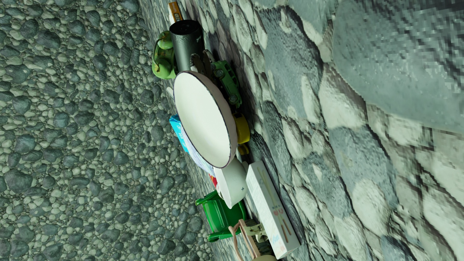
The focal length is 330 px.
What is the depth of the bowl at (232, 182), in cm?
70.0
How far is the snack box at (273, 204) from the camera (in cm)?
58.2
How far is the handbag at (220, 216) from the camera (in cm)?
88.2
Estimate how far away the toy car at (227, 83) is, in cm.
58.4
